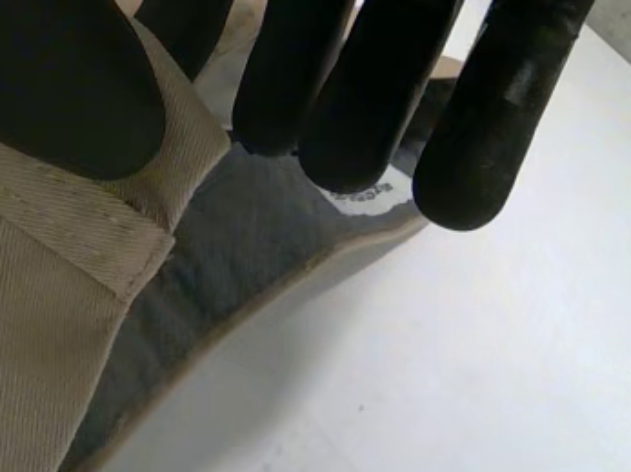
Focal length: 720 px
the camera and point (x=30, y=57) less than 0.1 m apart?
yes

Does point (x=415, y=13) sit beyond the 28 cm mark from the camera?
no

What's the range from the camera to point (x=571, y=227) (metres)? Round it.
Around 0.35 m.

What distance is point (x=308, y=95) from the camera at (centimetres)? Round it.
I'd say 14 cm.

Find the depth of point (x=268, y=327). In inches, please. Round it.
Maybe 8 in.

